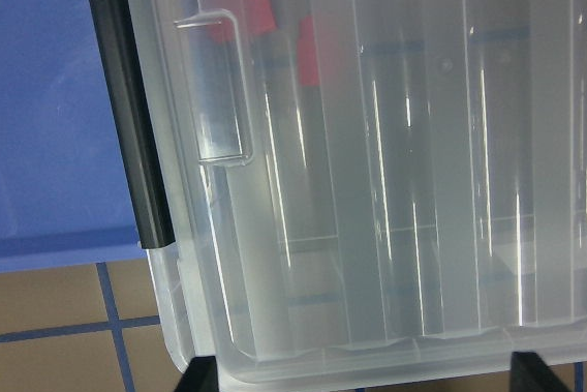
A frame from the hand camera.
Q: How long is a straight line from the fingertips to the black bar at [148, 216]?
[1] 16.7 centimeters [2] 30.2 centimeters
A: 1
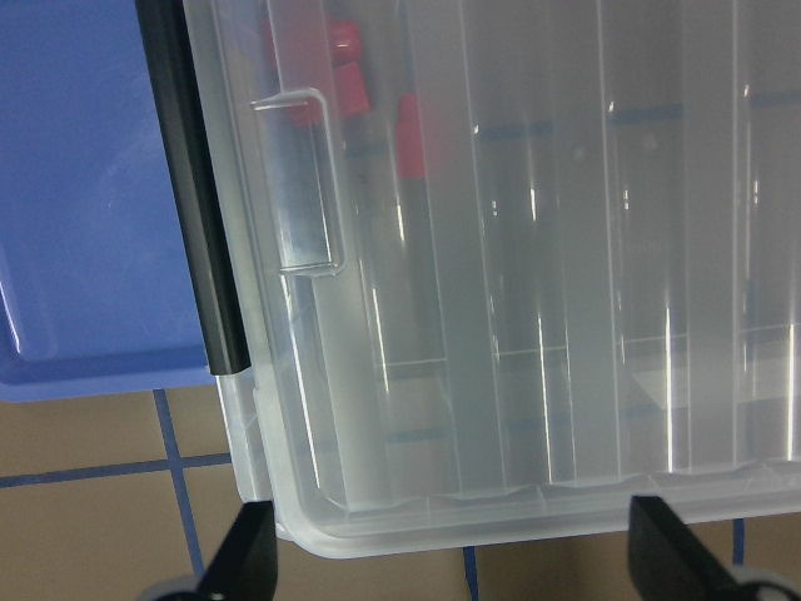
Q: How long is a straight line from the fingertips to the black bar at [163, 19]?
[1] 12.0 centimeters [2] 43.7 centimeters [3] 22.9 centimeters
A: 3
